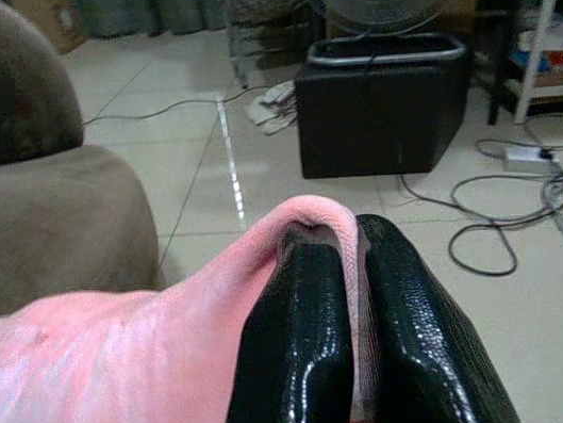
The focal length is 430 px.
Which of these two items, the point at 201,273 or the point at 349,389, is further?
the point at 201,273

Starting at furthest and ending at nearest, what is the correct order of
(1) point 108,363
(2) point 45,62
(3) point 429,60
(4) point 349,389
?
(3) point 429,60 → (2) point 45,62 → (1) point 108,363 → (4) point 349,389

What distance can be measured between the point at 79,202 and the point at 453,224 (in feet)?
2.60

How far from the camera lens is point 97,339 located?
0.16m

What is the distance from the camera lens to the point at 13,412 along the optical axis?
0.537ft

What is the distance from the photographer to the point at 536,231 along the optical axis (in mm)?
953

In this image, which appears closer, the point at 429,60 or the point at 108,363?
the point at 108,363

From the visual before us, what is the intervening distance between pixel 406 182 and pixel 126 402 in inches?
43.21

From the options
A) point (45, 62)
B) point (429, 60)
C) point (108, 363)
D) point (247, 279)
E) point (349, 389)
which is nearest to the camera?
point (349, 389)

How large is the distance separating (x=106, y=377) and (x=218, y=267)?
0.06m

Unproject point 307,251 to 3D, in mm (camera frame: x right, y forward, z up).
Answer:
(4, 75, -7)

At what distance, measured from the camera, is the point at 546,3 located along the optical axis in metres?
1.12

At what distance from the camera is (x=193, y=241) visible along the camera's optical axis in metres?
1.05

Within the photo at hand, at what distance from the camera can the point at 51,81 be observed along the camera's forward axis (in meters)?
0.71

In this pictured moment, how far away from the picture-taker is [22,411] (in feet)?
0.53

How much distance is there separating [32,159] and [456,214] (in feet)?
2.92

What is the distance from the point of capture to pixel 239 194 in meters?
1.19

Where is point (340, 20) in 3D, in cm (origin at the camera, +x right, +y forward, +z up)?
(14.6, 105.5, 47.5)

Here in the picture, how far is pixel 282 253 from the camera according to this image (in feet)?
0.27

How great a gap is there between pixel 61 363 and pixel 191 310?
2.96 inches

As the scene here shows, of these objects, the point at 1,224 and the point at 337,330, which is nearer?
the point at 337,330

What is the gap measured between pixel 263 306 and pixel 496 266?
3.107 feet

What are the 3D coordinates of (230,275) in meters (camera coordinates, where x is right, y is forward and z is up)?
(-0.012, 0.109, -0.016)
